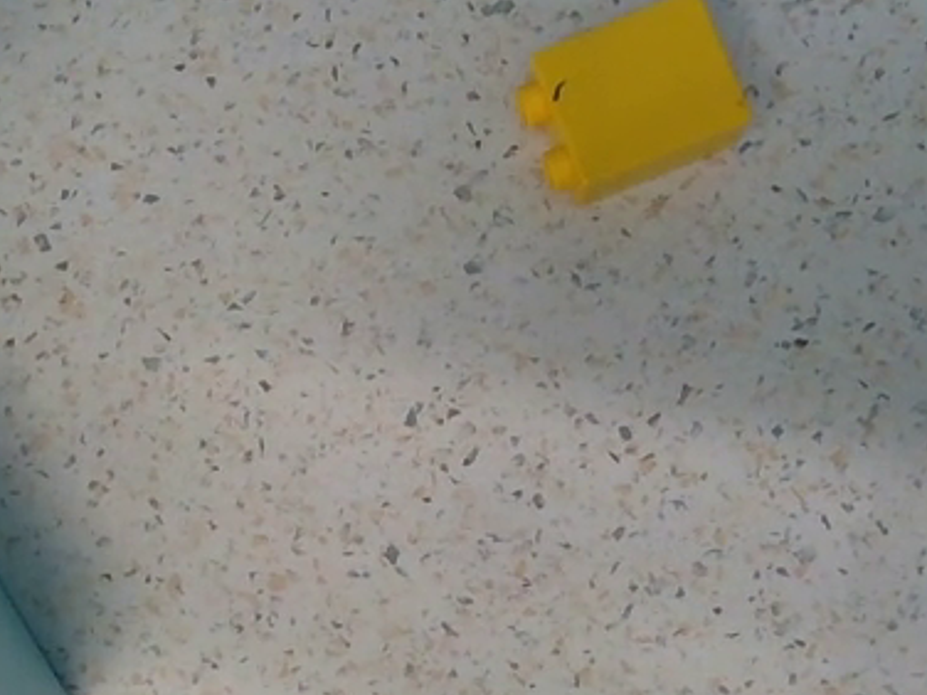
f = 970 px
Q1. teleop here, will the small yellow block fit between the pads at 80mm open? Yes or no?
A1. Yes.

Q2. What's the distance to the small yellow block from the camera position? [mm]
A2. 204mm.

